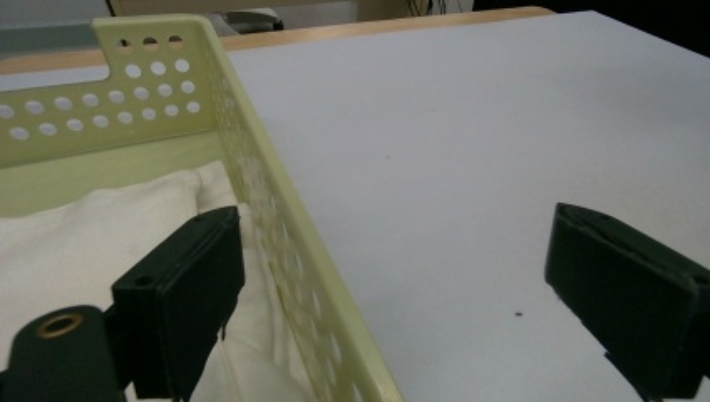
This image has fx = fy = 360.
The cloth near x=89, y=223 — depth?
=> 184mm
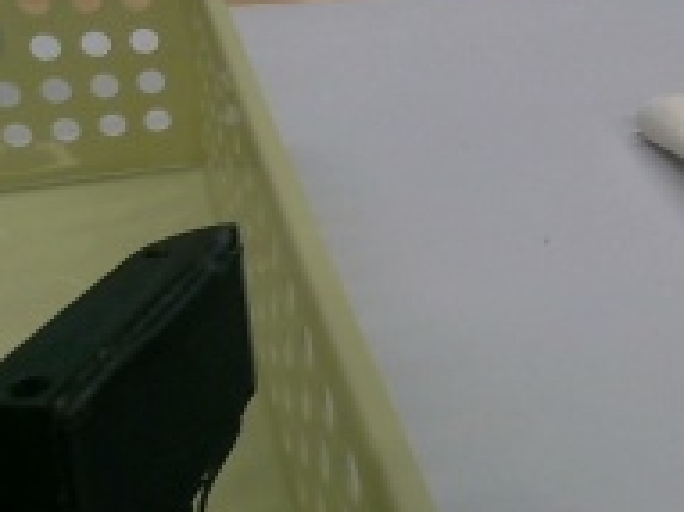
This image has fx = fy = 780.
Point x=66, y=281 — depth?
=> 266mm
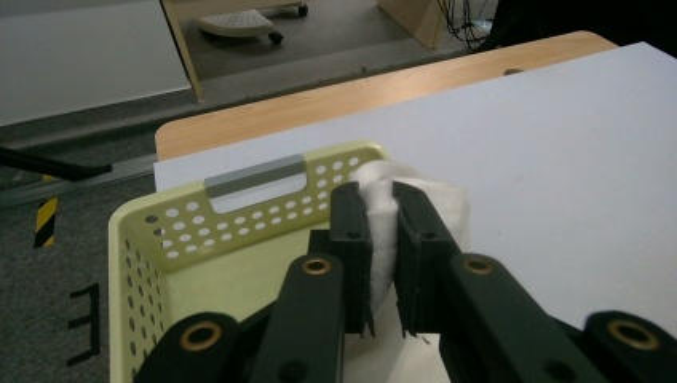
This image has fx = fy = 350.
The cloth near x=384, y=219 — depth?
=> 102mm
